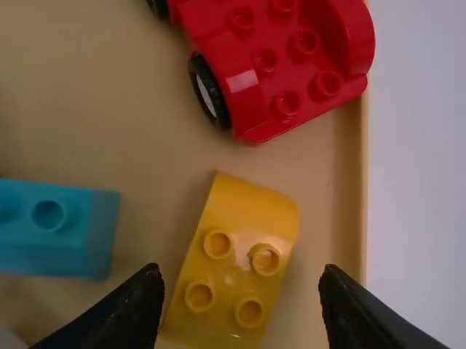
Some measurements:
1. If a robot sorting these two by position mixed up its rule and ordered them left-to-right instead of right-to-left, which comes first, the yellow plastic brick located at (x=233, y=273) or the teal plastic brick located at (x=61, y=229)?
the teal plastic brick
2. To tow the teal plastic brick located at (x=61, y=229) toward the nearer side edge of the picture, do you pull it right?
no
